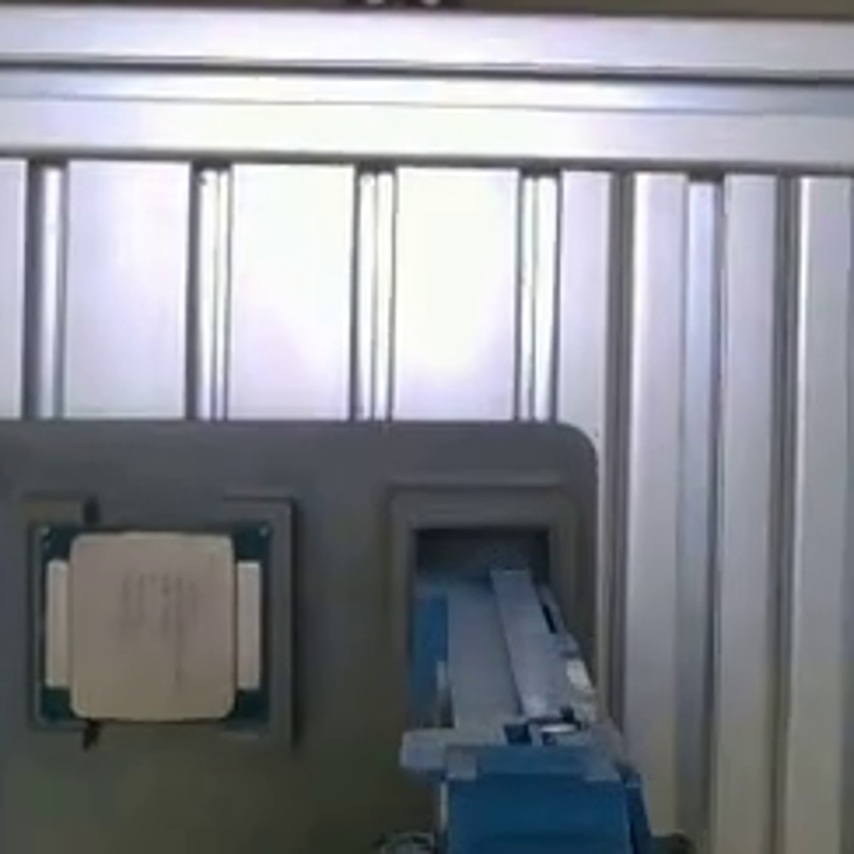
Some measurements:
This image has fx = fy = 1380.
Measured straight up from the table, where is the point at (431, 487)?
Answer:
It's 15mm up.
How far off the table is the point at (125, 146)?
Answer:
It's 0mm up.
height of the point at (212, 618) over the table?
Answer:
Its height is 25mm.
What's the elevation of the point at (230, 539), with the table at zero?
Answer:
Its height is 23mm.
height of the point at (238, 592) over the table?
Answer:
Its height is 24mm.
